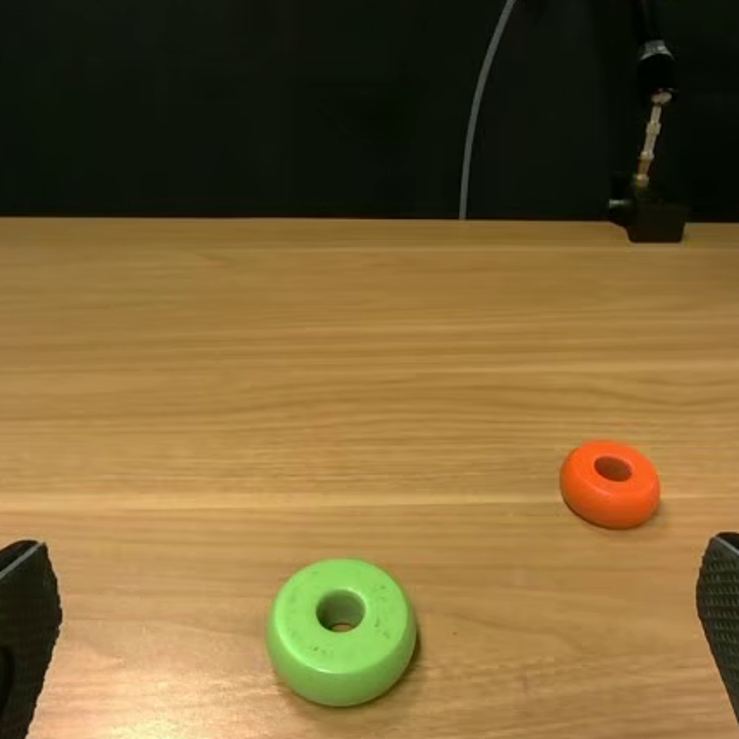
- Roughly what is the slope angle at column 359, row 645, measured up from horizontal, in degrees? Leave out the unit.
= 3
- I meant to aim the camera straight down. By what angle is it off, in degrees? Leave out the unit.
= 56
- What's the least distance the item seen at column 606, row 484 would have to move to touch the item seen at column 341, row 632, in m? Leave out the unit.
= 0.10
